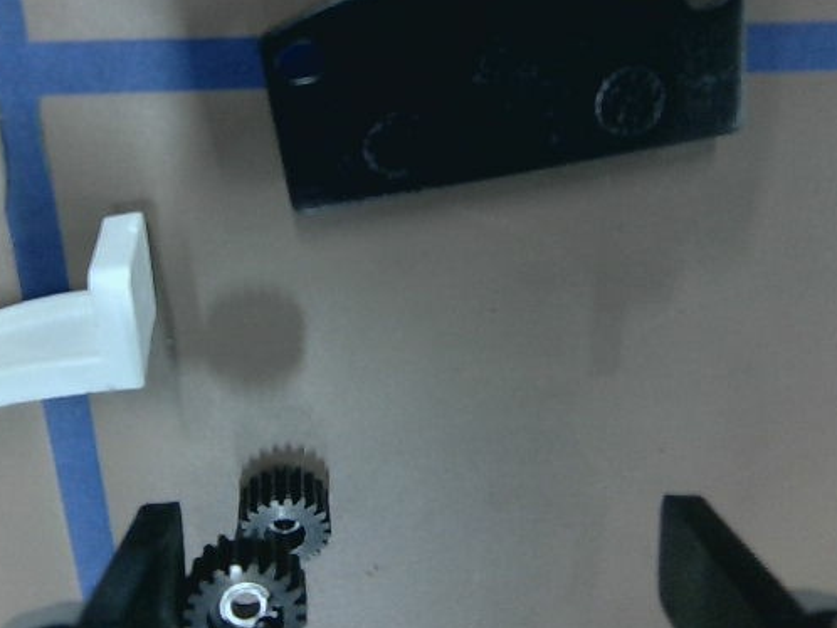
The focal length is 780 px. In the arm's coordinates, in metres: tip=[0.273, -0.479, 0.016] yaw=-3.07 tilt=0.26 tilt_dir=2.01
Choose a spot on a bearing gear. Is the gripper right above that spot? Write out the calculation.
Bearing gear: pixel (281, 501)
Spot straight below the gripper: (398, 443)
Gap right in the picture ~ -0.028 m
Gap up in the picture ~ -0.007 m
Picture right, in the arm's axes = (cos(yaw), sin(yaw)) = (cos(-3.07), sin(-3.07)) = (-0.997, -0.072)
Picture up, in the arm's axes = (-sin(yaw), cos(yaw)) = (0.072, -0.997)
Move = gap right * picture right + gap up * picture up = -0.028 * (-0.997, -0.072) + (-0.007) * (0.072, -0.997) = (0.027, 0.009) m
Goal = tip + move = (0.273, -0.479) + (0.027, 0.009) = (0.300, -0.470) m
Distance to move = sqrt(0.027**2 + 0.009**2) = 0.028 m
Lined up (within 0.02 m)? 0.028 >= 0.02, so no
